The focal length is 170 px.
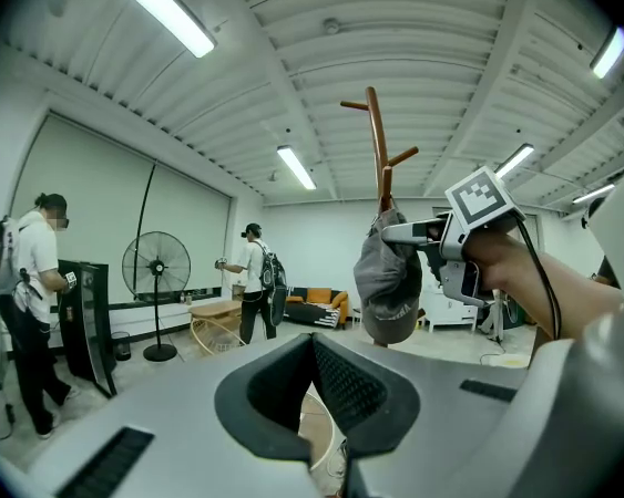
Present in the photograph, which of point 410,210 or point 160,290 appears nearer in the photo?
point 160,290

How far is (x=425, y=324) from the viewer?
135.85 inches

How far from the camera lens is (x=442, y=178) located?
3.103 m

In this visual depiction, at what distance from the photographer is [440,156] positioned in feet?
8.205

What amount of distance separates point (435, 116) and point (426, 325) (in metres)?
4.306

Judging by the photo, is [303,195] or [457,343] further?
[303,195]

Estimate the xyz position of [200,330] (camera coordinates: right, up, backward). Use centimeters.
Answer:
(-186.2, -134.7, -230.4)

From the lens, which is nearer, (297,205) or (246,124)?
(246,124)

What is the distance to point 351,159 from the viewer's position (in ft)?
9.884

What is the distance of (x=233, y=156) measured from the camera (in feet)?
9.664

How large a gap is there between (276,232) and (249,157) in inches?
93.93

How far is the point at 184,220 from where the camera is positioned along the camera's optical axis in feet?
9.780

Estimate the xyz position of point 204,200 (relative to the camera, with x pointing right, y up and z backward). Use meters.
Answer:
(-2.457, 1.117, -3.384)

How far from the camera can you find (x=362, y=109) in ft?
1.648

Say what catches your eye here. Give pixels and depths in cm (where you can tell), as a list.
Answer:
- brown wooden coat stand (377,149): 44.5 cm
- long ceiling tubes (157,11)

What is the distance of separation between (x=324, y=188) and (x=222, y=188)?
2563 mm

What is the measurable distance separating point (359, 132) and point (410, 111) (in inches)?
32.25

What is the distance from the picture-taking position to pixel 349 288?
13.906 feet
